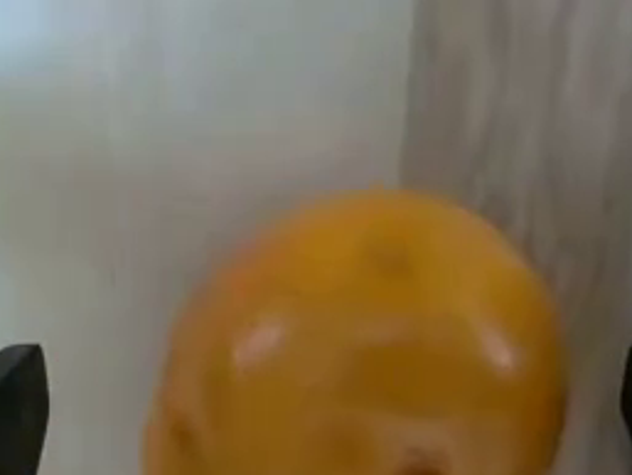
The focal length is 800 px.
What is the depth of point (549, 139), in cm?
14.7
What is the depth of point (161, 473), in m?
0.11
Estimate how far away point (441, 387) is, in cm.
9.9
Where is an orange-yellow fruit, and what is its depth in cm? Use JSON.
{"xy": [360, 422], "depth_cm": 10.0}
